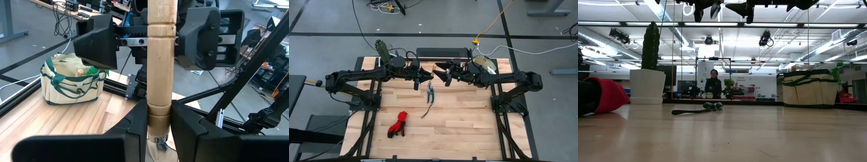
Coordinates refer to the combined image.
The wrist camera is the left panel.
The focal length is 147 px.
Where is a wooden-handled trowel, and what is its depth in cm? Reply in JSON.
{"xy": [161, 67], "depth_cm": 8.9}
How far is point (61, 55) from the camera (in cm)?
49.0
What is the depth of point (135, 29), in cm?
16.9
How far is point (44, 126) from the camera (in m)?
0.412
